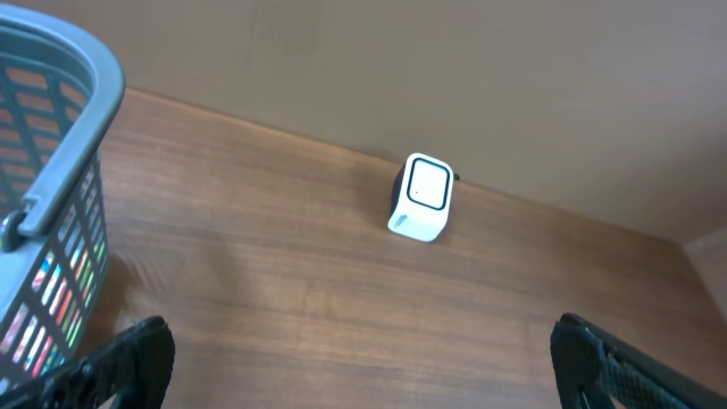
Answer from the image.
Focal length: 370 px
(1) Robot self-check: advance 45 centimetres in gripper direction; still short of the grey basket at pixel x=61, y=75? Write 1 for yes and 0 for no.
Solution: 0
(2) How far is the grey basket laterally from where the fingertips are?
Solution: left: 22.7 centimetres
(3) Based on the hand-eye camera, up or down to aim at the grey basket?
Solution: up
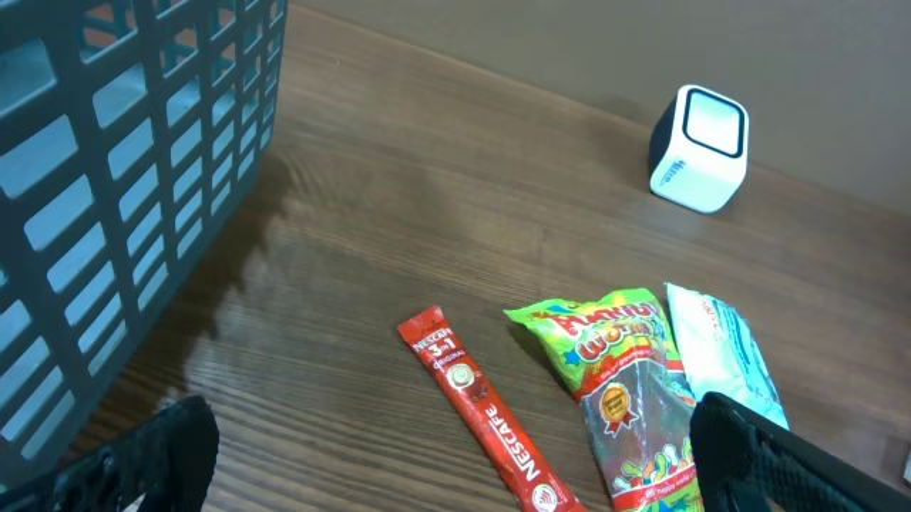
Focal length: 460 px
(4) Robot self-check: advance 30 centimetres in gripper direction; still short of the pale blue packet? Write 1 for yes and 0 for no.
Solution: 0
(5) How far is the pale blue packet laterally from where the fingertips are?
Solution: right: 19.2 centimetres
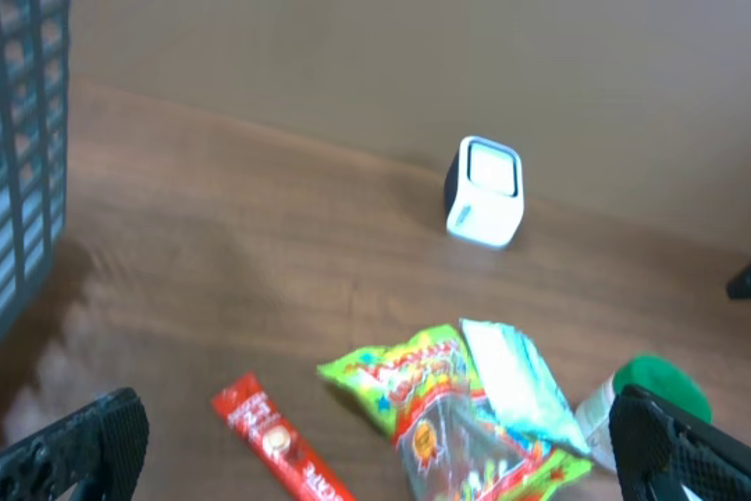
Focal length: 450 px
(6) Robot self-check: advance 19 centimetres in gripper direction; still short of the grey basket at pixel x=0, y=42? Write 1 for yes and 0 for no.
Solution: 0
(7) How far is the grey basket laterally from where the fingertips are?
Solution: left: 16.7 centimetres
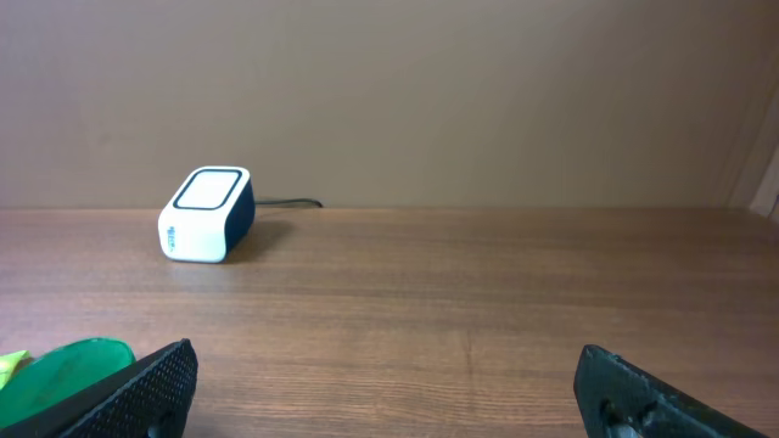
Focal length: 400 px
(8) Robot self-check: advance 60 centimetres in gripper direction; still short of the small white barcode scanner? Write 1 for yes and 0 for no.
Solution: 0
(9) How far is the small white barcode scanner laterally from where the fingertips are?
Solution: left: 22.0 centimetres
